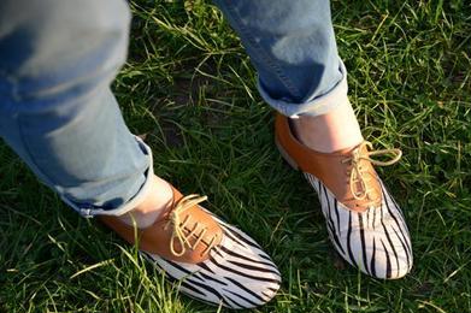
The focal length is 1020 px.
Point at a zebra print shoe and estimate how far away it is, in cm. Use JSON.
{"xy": [204, 255], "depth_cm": 144.2}
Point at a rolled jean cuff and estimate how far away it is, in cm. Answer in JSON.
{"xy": [129, 204], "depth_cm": 132.2}
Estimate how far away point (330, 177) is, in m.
1.45
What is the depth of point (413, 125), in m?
1.56
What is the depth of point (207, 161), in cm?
155.9
